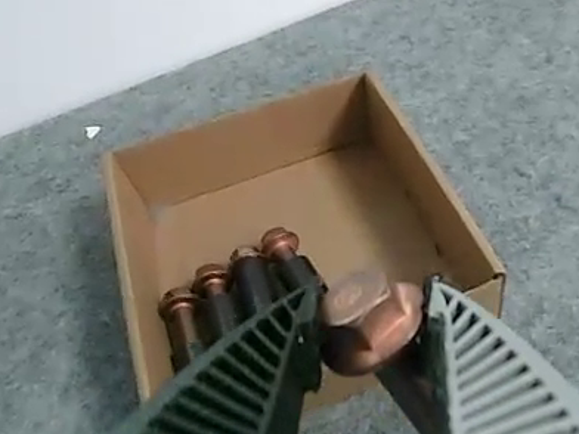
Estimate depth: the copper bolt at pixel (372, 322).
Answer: 12.3cm
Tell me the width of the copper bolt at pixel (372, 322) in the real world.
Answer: 1.8cm
